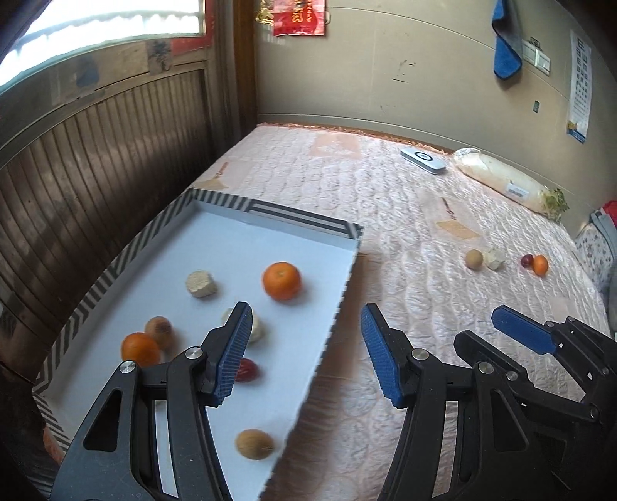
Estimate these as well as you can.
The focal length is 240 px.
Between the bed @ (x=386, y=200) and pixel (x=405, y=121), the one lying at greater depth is pixel (x=405, y=121).
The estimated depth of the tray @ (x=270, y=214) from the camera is 26.1 centimetres.
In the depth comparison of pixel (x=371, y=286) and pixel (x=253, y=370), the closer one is pixel (x=253, y=370).
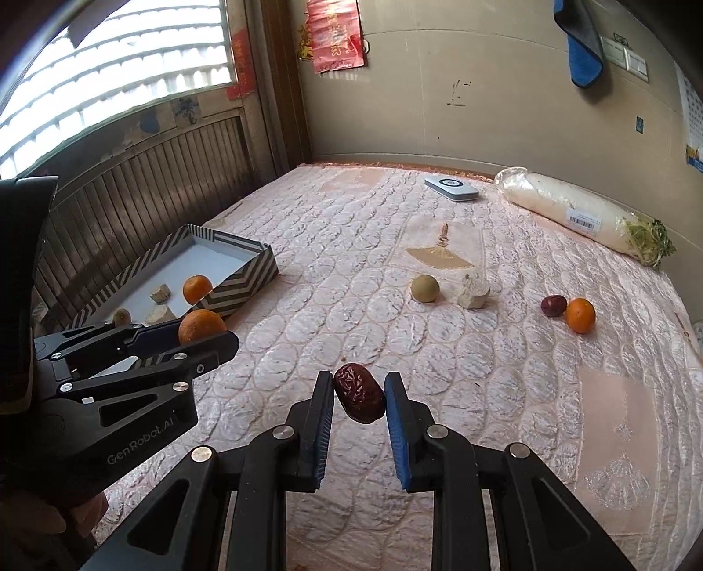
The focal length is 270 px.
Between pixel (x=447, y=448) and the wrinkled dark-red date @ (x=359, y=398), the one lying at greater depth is the wrinkled dark-red date @ (x=359, y=398).
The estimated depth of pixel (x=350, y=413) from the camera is 10.9 centimetres.
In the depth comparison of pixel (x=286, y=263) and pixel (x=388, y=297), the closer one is pixel (x=388, y=297).
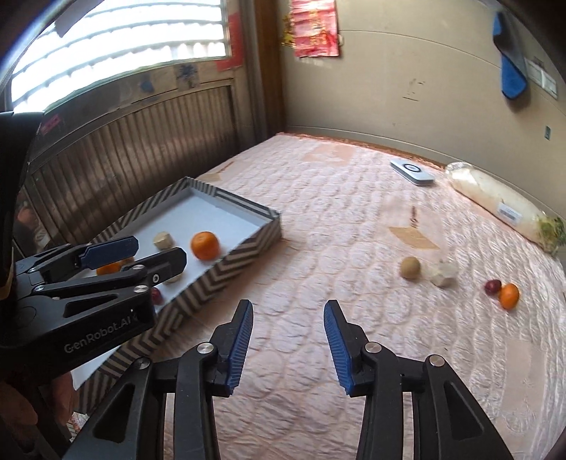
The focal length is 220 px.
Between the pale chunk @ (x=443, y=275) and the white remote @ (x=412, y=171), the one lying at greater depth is the white remote.
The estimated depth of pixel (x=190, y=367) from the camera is 6.4 centimetres.
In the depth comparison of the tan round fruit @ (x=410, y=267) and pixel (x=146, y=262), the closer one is pixel (x=146, y=262).
